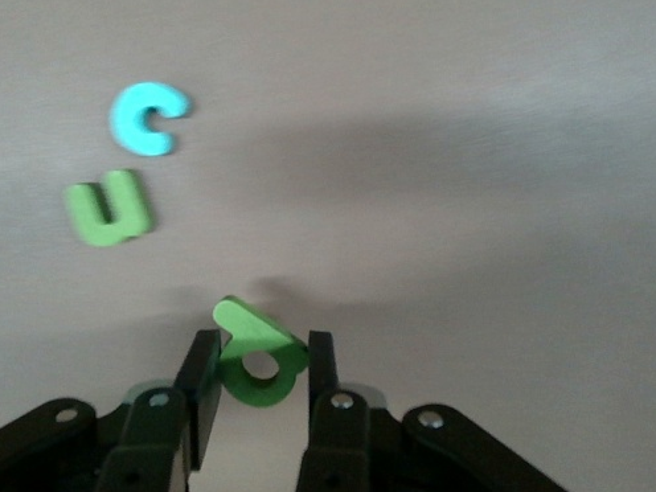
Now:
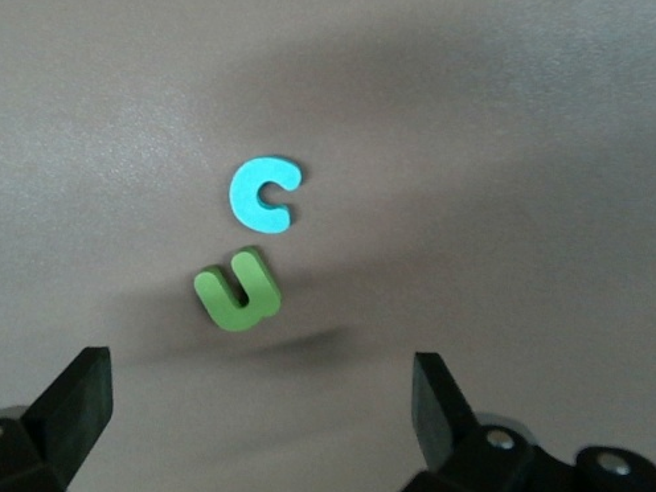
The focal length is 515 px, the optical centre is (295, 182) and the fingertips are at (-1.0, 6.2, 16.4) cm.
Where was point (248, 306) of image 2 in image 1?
[112, 222]
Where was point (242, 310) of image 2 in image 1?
[106, 225]
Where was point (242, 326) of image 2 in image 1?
[103, 241]
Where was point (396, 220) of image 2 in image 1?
[271, 162]
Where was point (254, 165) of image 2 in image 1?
[139, 89]
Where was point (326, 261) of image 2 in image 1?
[199, 192]
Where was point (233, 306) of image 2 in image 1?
[98, 221]
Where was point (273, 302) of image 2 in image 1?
[137, 221]
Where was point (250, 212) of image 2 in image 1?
[128, 133]
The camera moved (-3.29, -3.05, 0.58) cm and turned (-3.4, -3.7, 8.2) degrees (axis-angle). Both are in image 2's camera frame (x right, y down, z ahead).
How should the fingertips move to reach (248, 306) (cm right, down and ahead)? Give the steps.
Same point in image 1: (112, 222)
Lens distortion: small
Without the rotation = (112, 222) rotated by (3.4, 3.7, -8.2) degrees = (154, 214)
Parallax in x = 154 - 248 = -94 px
Pixels from centre = 154 - 295 = -141 px
Depth = (focal length * move right - pixels from centre * move ahead) / parallax = (515 * (-3.29) - (-141) * 0.58) / (-94) = (-1694.35 - (-81.78)) / (-94) = -1612.57 / (-94) = 17.2 cm
Right of the camera = (x - centre x) * depth / focal length = (248 - 295) * 17.2 / 515 = -1.6 cm
Down from the camera = (y - centre y) * depth / focal length = (306 - 182) * 17.2 / 515 = 4.1 cm
From the fingertips = (right, down, depth) - fingertips = (-1.6, 4.1, 17.2) - (-1.0, 6.2, 16.4) = (-0.6, -2.1, 0.8) cm
Between the fingers? no
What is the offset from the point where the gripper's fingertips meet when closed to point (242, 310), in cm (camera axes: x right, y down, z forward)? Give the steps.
Same point in image 1: (106, 225)
Lens distortion: small
Without the rotation = (106, 225) rotated by (3.4, 3.7, -8.2) degrees = (149, 217)
Parallax in x = 149 - 242 = -93 px
Pixels from centre = 149 - 295 = -146 px
Depth = (focal length * move right - pixels from centre * move ahead) / parallax = (515 * (-3.29) - (-146) * 0.58) / (-93) = (-1694.35 - (-84.68)) / (-93) = -1609.67 / (-93) = 17.3 cm
Right of the camera = (x - centre x) * depth / focal length = (242 - 295) * 17.3 / 515 = -1.8 cm
Down from the camera = (y - centre y) * depth / focal length = (310 - 182) * 17.3 / 515 = 4.3 cm
From the fingertips = (right, down, depth) - fingertips = (-1.8, 4.3, 17.3) - (-1.0, 6.2, 16.4) = (-0.8, -1.9, 0.9) cm
Between the fingers? no
